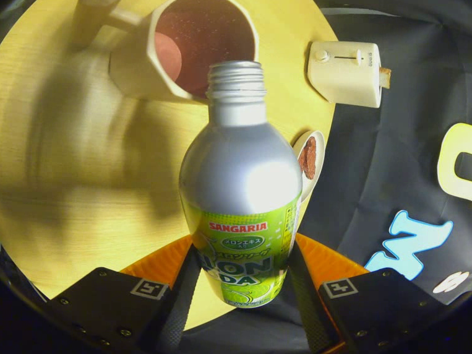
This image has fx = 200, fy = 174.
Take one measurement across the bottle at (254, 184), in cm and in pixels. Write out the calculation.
Actual size ≈ 5.9 cm
Opposite edges: (179, 184), (302, 184)
Size in pixels = 302 - 179 = 123 px
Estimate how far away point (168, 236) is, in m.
0.284
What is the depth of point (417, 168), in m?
0.500
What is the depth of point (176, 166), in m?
0.274
